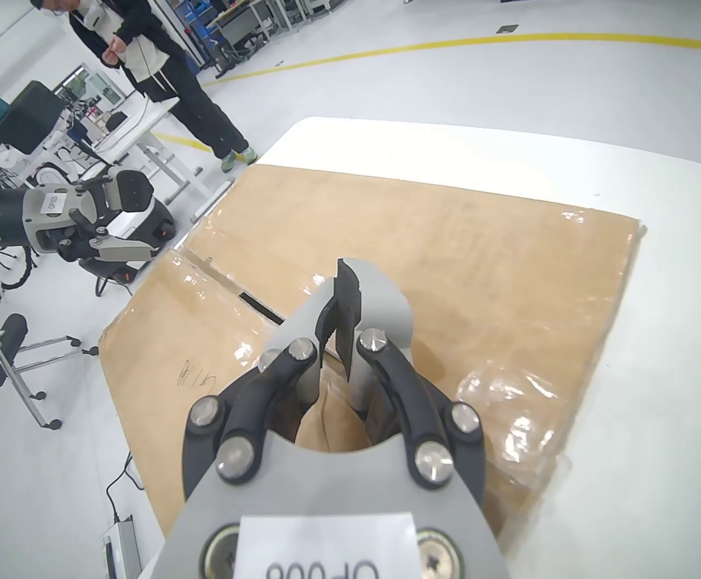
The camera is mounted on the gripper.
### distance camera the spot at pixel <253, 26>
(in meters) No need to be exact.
4.05

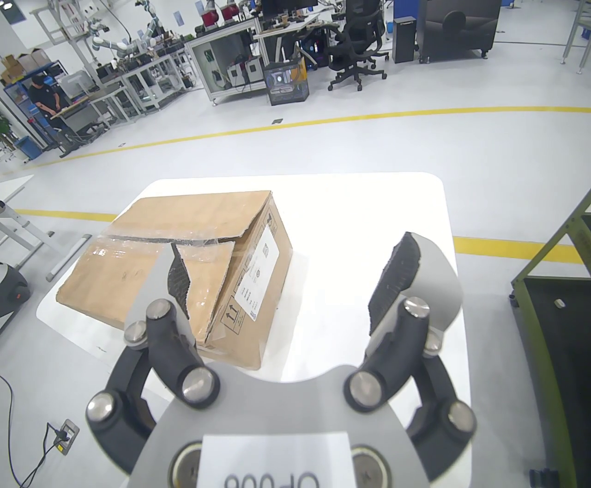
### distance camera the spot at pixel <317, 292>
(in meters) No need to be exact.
0.41

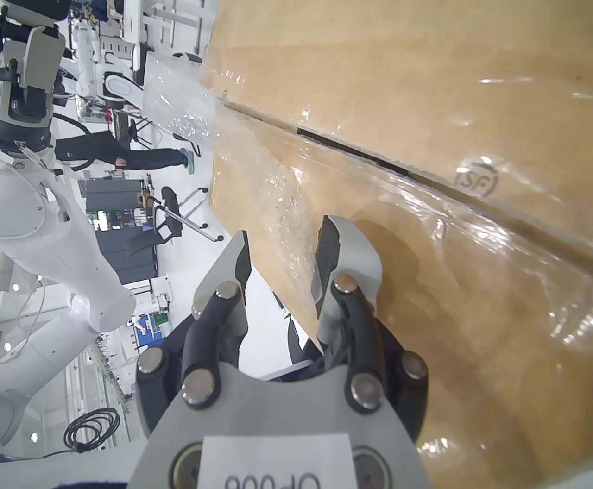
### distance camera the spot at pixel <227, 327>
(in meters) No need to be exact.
0.07

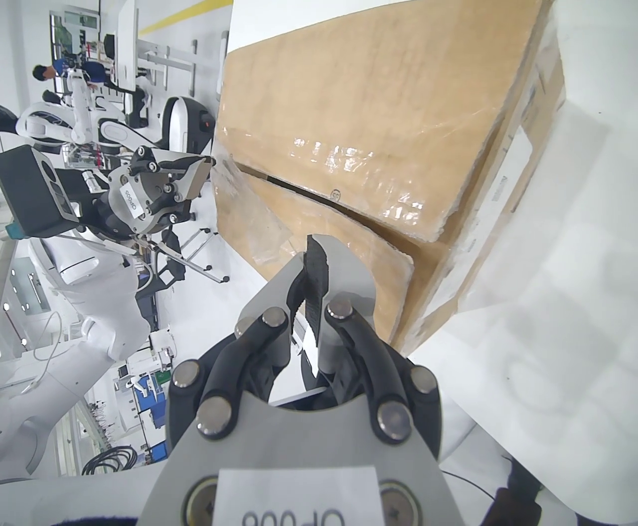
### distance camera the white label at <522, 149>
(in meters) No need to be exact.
0.13

